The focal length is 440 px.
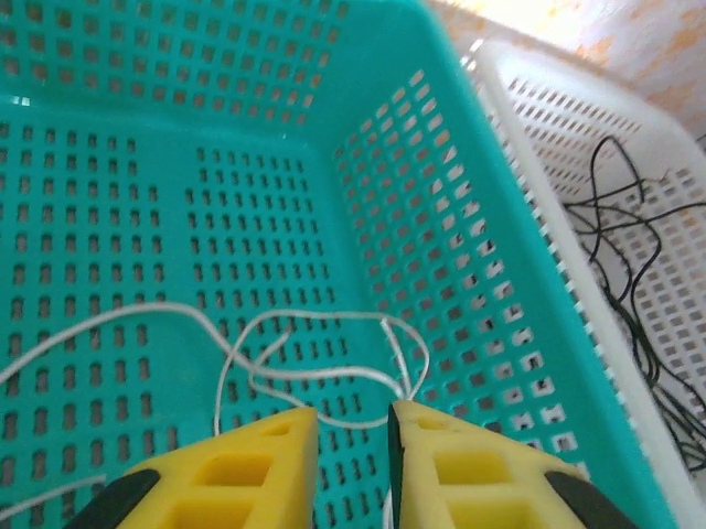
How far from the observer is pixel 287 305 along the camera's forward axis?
0.753ft

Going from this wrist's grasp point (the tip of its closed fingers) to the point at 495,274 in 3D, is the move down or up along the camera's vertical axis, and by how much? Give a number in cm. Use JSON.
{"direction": "up", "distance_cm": 3.0}

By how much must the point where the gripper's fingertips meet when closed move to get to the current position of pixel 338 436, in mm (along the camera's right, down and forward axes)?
(-6, 48, 116)

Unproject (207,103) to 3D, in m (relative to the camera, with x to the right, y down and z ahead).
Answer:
(-0.080, -0.093, 0.247)

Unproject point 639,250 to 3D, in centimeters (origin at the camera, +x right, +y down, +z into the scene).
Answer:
(25.9, -1.3, 38.2)

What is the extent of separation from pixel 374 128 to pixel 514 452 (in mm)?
214

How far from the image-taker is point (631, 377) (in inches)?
6.80

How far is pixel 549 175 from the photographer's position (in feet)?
1.237

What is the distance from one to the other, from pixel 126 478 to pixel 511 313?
16.3 cm

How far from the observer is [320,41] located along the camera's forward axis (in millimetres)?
240

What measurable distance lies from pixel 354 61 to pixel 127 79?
123 millimetres

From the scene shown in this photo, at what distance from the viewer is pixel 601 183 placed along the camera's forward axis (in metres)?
0.402

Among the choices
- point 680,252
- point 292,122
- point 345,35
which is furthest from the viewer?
point 680,252

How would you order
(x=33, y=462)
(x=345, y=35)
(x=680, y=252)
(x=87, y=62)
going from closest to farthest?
(x=33, y=462) < (x=87, y=62) < (x=345, y=35) < (x=680, y=252)

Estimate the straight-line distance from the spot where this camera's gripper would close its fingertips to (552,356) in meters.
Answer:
0.109

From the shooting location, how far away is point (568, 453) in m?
0.159

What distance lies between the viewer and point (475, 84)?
0.802 feet

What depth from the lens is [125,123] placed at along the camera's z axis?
232 millimetres

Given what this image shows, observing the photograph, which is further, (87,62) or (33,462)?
(87,62)

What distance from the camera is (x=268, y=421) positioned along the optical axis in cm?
8.2

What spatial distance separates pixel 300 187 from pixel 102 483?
182mm

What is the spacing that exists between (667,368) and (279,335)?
13.04 inches

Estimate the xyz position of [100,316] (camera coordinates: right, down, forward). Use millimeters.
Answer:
(-105, 22, 183)

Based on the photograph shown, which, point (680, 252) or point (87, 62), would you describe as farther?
point (680, 252)

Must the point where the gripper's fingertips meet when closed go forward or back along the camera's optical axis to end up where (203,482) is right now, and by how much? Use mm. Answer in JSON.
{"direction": "back", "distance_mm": 26}

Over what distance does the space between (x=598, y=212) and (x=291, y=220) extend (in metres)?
0.290

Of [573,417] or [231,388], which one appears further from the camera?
[231,388]
